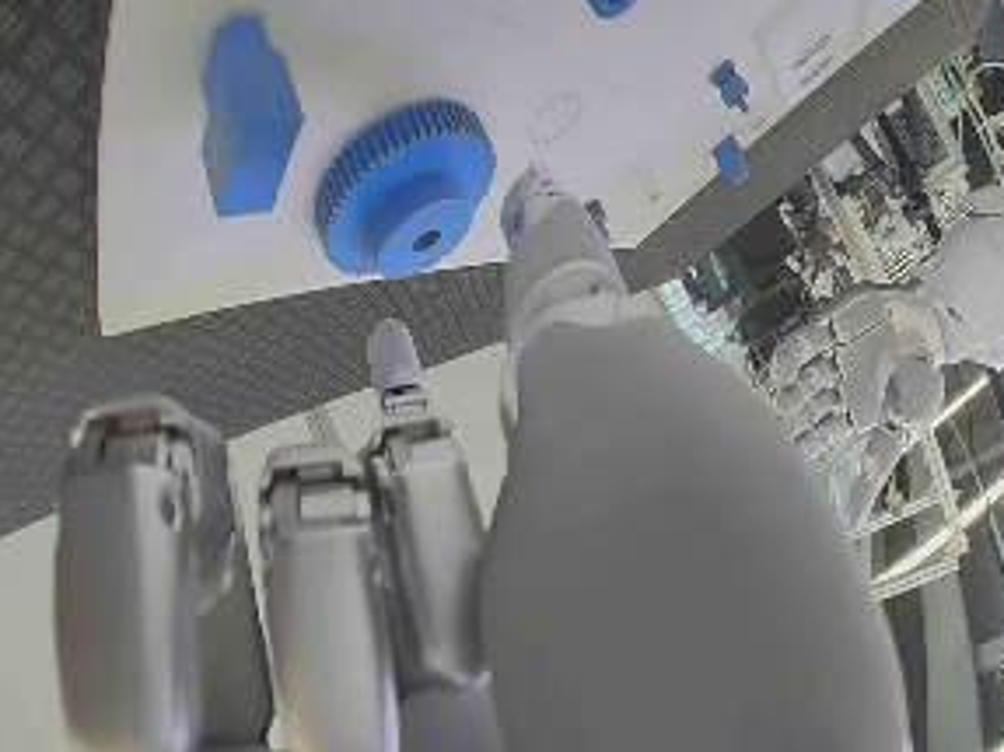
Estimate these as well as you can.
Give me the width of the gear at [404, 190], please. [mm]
56
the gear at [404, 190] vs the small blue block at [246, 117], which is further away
gear
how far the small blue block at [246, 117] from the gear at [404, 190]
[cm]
6.4
